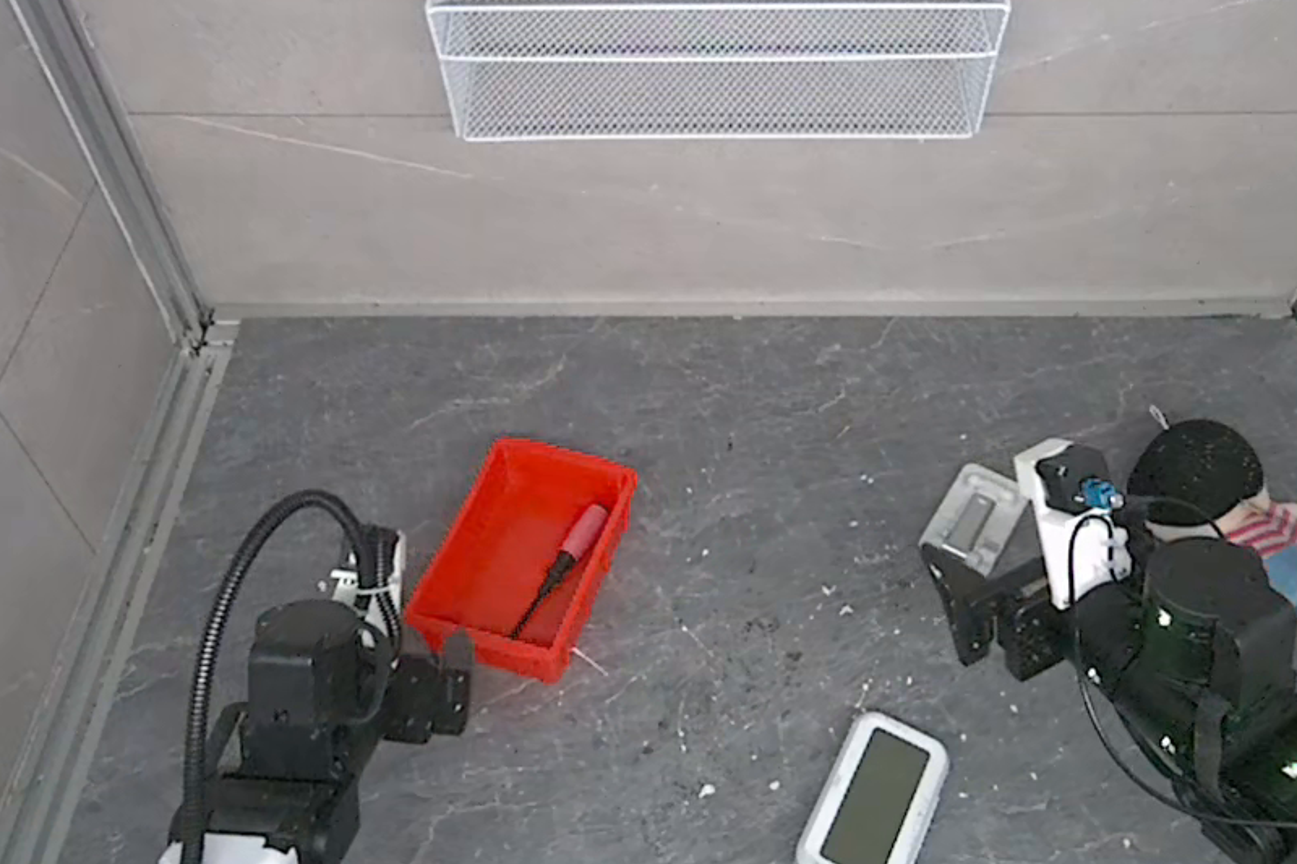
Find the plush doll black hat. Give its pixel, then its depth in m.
(1194, 467), 1.000 m
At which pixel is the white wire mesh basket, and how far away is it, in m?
(526, 51), 0.959 m
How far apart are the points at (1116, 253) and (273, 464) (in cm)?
86.6
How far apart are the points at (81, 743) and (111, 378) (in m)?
0.365
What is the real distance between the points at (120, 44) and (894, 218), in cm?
73.0
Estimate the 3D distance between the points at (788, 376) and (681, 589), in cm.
26.7
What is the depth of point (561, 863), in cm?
87.6
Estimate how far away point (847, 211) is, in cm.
118.7
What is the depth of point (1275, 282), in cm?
123.7
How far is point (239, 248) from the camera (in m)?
1.199
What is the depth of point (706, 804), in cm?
90.3
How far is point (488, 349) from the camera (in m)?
1.208
